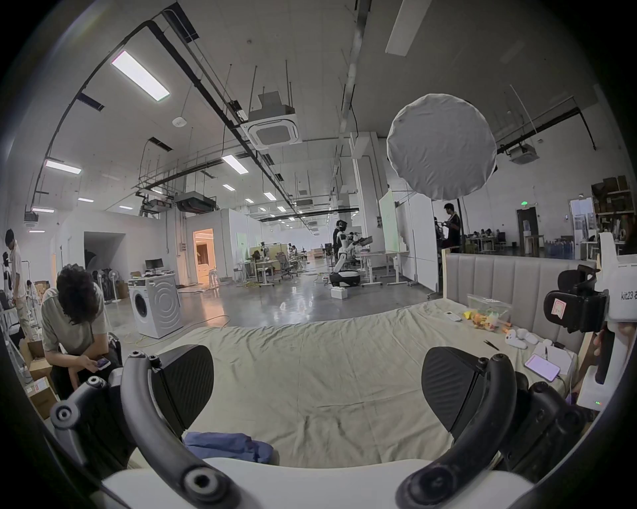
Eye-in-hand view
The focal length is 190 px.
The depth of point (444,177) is 1.14 metres.
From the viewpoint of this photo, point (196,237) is 6.82 metres away.
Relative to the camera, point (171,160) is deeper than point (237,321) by 2.56 metres.
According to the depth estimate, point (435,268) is 2.70 metres from the camera.
